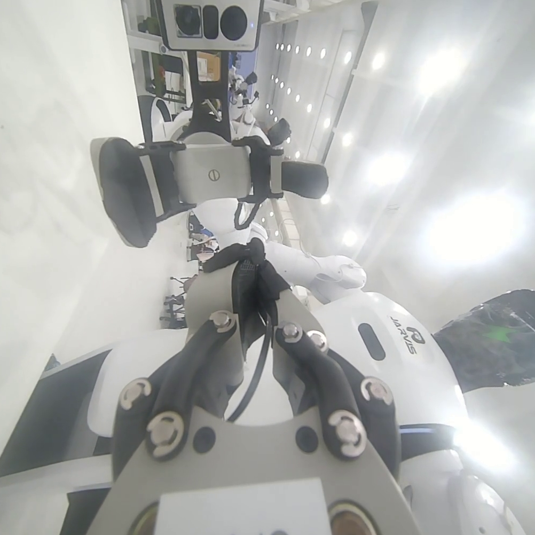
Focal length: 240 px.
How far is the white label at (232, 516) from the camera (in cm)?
4.5
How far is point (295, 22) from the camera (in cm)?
581.1
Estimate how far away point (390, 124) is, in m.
4.336
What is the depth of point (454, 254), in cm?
367.2
